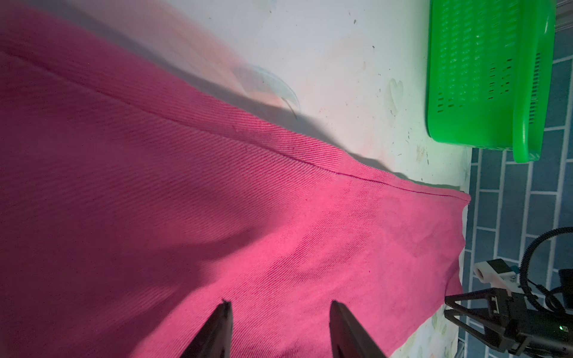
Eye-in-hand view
you need to point at the cloth at (170, 205) - up or down in your camera picture? Tell me briefly.
The answer is up.
If you want to line up with the cloth at (170, 205), is it a left or a right move? Tell me briefly.
Hmm, left.
Find the offset of the basket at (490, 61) from the fingertip point, expressed in the gripper frame. Answer in cm. Tell me briefly.
Should be 24 centimetres right, 11 centimetres up and 21 centimetres forward.
how far do the fingers have to go forward to get to the cloth at (170, 205)
Answer in cm. Tell me briefly.
Roughly 2 centimetres ahead of the tips.
